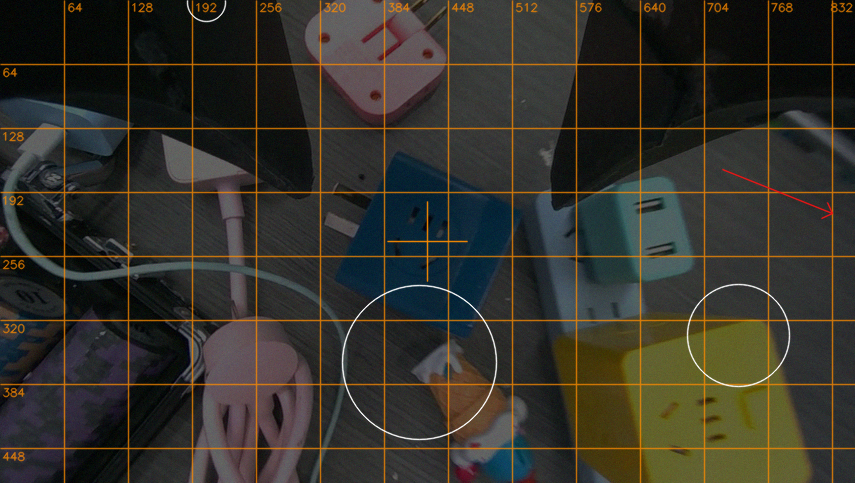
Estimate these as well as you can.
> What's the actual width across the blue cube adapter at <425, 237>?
Roughly 5.7 cm.
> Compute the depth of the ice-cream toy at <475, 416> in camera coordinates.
Maybe 19.4 cm.
